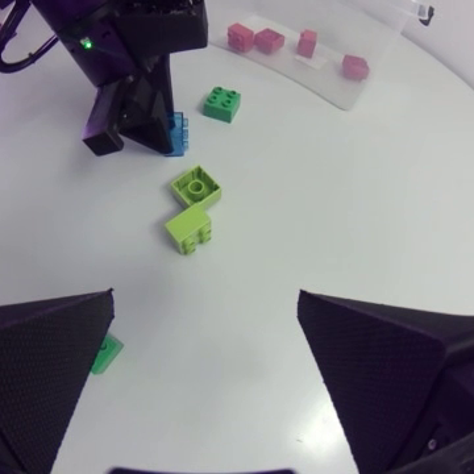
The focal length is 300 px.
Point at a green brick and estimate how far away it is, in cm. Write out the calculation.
Pixel: (223, 99)
Edges: (205, 99), (237, 108)
Apparent size = √((237 − 205)² + (108 − 99)²) = 33 px
True size ≈ 3.5 cm
Depth = focal length × true size ÷ apparent size = 300 × 3.5 ÷ 33 = 31.8 cm
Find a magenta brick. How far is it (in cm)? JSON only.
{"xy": [269, 38], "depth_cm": 31.1}
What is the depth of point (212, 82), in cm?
34.3
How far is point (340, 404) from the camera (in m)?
0.071
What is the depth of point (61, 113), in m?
0.326
